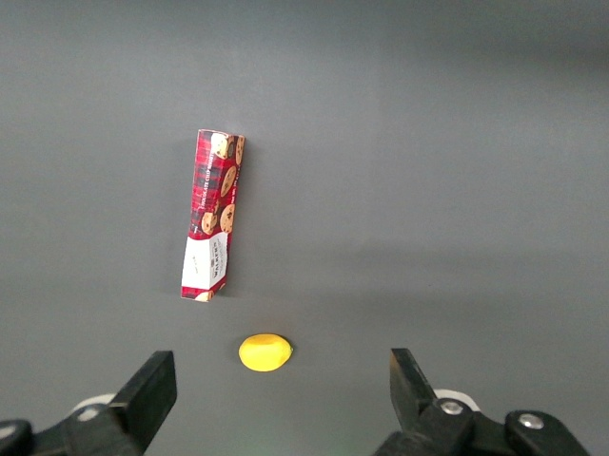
**Is pixel (198, 174) nearer the camera than pixel (510, 130), or is it the reverse?**
pixel (198, 174)

**how far away is pixel (418, 104) from the camera in this shot
(in cm)**
53

**i need the depth for pixel (25, 294)
(in cm)**
58

